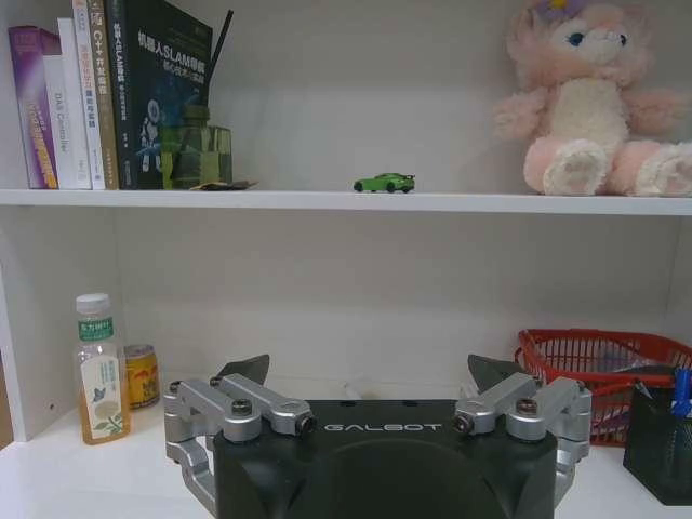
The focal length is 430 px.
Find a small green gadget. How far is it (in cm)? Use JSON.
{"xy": [384, 184], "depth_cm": 52.8}
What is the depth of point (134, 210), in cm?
75.7
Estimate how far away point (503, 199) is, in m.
0.47
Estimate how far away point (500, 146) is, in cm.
68.0
